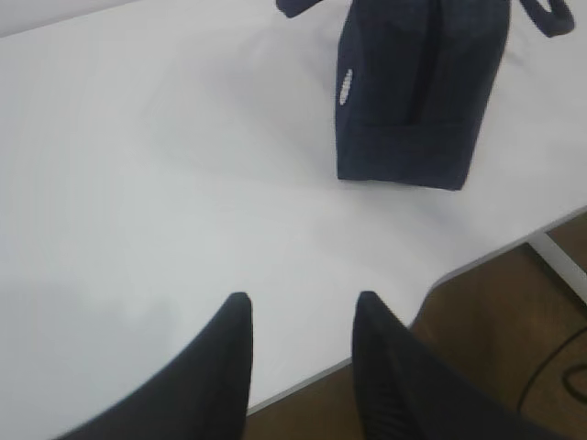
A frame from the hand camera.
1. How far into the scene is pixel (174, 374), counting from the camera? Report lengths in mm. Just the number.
79
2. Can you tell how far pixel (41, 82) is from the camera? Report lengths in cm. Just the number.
61.4
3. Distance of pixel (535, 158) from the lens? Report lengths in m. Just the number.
0.487
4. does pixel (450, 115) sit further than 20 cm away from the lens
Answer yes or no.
yes
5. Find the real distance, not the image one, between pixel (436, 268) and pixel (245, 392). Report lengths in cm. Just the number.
34.6
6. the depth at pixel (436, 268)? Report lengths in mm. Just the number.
420
